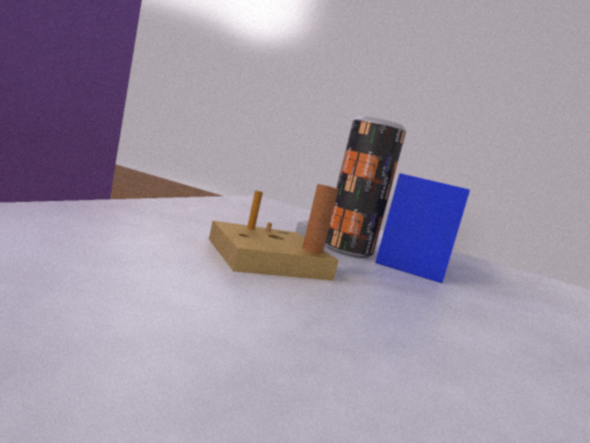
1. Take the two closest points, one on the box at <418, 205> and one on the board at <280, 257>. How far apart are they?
approximately 8.2 cm
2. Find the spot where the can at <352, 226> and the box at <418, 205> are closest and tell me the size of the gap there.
approximately 0.6 cm
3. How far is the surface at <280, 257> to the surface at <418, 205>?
approximately 16.3 cm
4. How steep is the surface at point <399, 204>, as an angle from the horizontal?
approximately 90 deg
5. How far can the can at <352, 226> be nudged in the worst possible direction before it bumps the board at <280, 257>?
approximately 4.7 cm
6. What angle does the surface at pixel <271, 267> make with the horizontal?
approximately 90 deg
